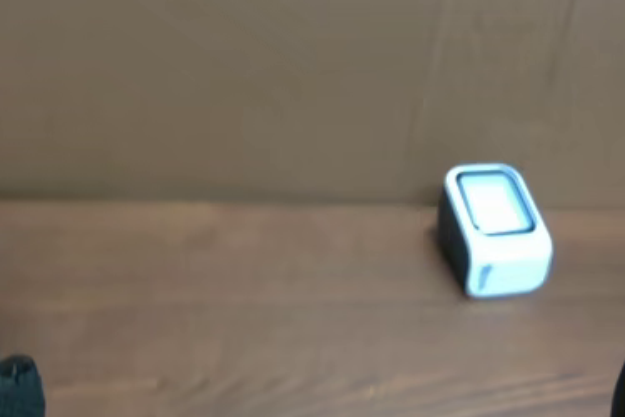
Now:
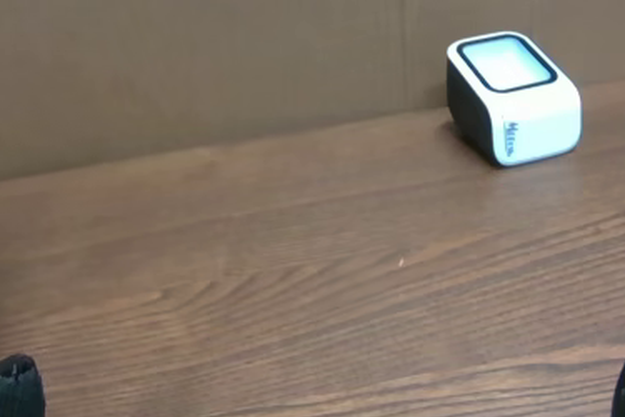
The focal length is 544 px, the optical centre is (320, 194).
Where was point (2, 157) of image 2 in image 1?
[13, 177]
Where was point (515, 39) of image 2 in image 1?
[507, 176]
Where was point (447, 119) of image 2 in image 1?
[433, 223]
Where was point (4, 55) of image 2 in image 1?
[32, 92]
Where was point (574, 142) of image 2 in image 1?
[537, 285]
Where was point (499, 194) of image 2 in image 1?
[463, 329]
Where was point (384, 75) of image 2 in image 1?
[385, 171]
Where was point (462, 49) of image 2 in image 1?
[459, 178]
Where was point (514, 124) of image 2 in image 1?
[489, 266]
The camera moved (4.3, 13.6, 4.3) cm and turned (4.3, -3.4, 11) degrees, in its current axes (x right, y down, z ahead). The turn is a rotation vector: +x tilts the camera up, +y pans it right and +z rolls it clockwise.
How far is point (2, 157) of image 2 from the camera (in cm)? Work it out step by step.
Same point in image 1: (13, 177)
Lens distortion: small
Without the rotation = (13, 177) rotated by (-4.3, 3.4, -11) degrees = (59, 272)
Shift in y = 272 − 157 = 115 px
Pixels from centre = 272 − 194 = 78 px
Depth = (focal length × move down − pixels from centre × move ahead) ÷ shift = (544 × 13.6 − 78 × 4.3) ÷ 115 = (7398.4 − 335.4) ÷ 115 = 7063 ÷ 115 = 61.4 cm
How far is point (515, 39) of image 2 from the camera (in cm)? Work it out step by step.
Same point in image 1: (507, 176)
Lens distortion: small
Without the rotation = (507, 176) rotated by (-4.3, 3.4, -11) degrees = (540, 177)
Shift in y = 177 − 39 = 138 px
Pixels from centre = 177 − 194 = -17 px
Depth = (focal length × move down − pixels from centre × move ahead) ÷ shift = (544 × 13.6 − (-17) × 4.3) ÷ 138 = (7398.4 − (-73.1)) ÷ 138 = 7471.5 ÷ 138 = 54.1 cm
